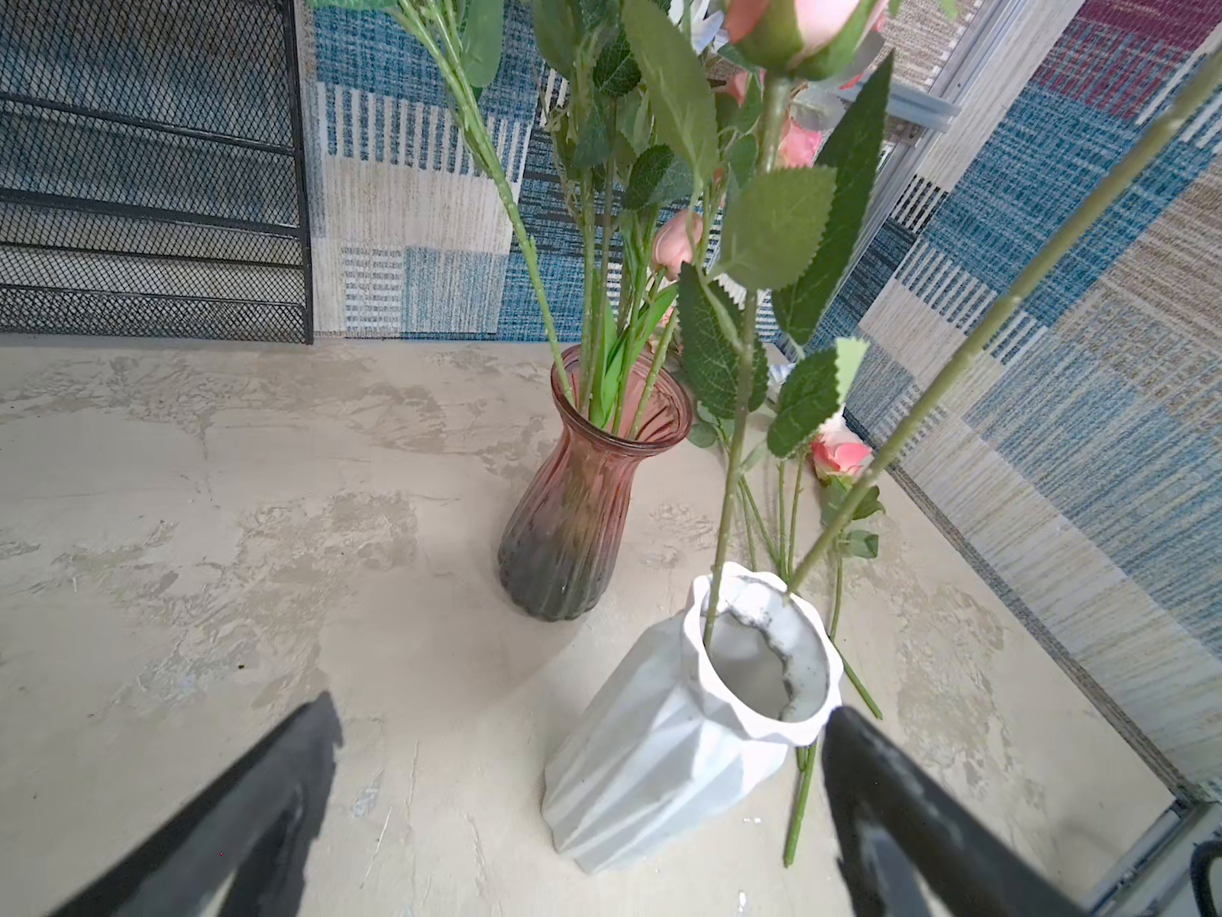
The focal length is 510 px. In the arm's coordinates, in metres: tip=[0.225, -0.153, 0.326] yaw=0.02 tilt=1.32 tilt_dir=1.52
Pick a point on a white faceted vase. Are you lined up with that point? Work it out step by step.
White faceted vase: at (677, 743)
Spot straight below the gripper: below the picture
Gap right in the picture ≈ 0.078 m
Gap up in the picture ≈ 0.047 m
Picture right, in the arm's axes = (cos(yaw), sin(yaw)) = (cos(0.02), sin(0.02)) = (1.000, 0.020)
Picture up, in the arm's axes = (-sin(yaw), cos(yaw)) = (-0.020, 1.000)
Move = gap right · picture right + gap up · picture up = 0.078 · (1.000, 0.020) + 0.047 · (-0.020, 1.000) = (0.077, 0.049) m
Target = tip + move = (0.225, -0.153) + (0.077, 0.049) = (0.302, -0.104) m
Length of the move = √(0.077² + 0.049²) = 0.091 m
Lined up (within 0.02 m)? 0.091 ≥ 0.02, so no
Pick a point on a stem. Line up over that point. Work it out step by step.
Stem: at (778, 84)
Spot straight below the gripper: below the picture
Gap right in the picture ≈ 0.031 m
Gap up in the picture ≈ 0.123 m
Picture right, in the arm's axes = (cos(yaw), sin(yaw)) = (cos(0.02), sin(0.02)) = (1.000, 0.020)
Picture up, in the arm's axes = (-sin(yaw), cos(yaw)) = (-0.020, 1.000)
Move = gap right · picture right + gap up · picture up = 0.031 · (1.000, 0.020) + 0.123 · (-0.020, 1.000) = (0.029, 0.124) m
Target = tip + move = (0.225, -0.153) + (0.029, 0.124) = (0.254, -0.029) m
Length of the move = √(0.029² + 0.124²) = 0.127 m
Lined up to begin with (within 0.02 m)? 0.127 ≥ 0.02, so no
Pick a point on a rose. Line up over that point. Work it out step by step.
Rose: at (677, 240)
Spot straight below the gripper: below the picture
Gap right in the picture ≈ 0.071 m
Gap up in the picture ≈ 0.287 m
Picture right, in the arm's axes = (cos(yaw), sin(yaw)) = (cos(0.02), sin(0.02)) = (1.000, 0.020)
Picture up, in the arm's axes = (-sin(yaw), cos(yaw)) = (-0.020, 1.000)
Move = gap right · picture right + gap up · picture up = 0.071 · (1.000, 0.020) + 0.287 · (-0.020, 1.000) = (0.065, 0.288) m
Target = tip + move = (0.225, -0.153) + (0.065, 0.288) = (0.290, 0.135) m
Length of the move = √(0.065² + 0.288²) = 0.295 m
Lined up to begin with (within 0.02 m)? 0.295 ≥ 0.02, so no
